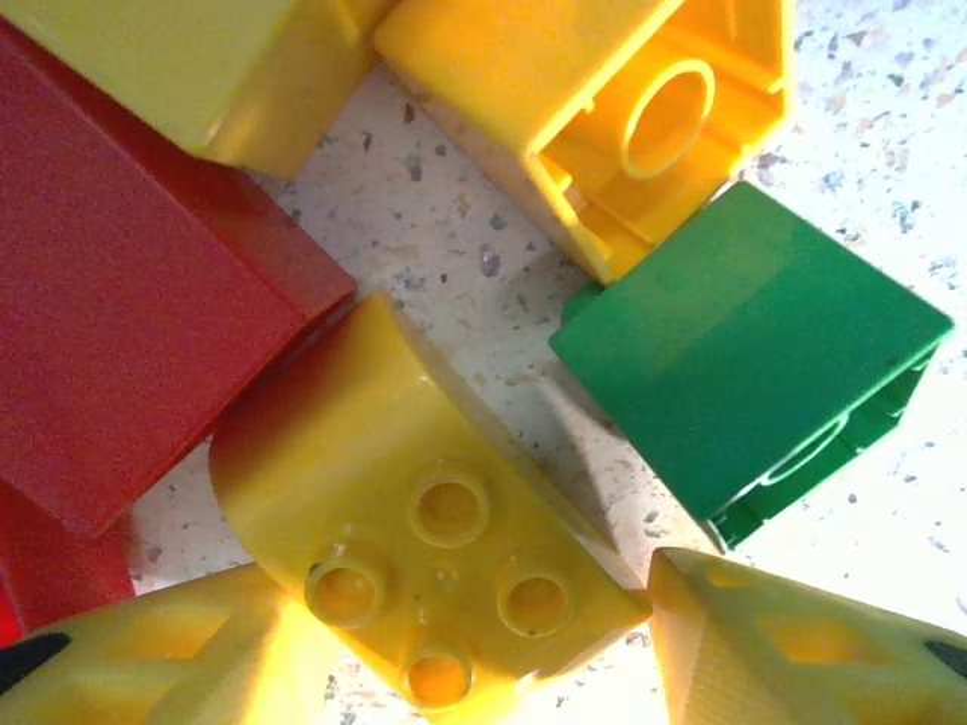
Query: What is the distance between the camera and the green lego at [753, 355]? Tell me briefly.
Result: 6.4 centimetres from the camera.
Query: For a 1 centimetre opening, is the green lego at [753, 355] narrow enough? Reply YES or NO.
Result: NO
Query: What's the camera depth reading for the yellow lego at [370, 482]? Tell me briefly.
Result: About 6.3 centimetres.
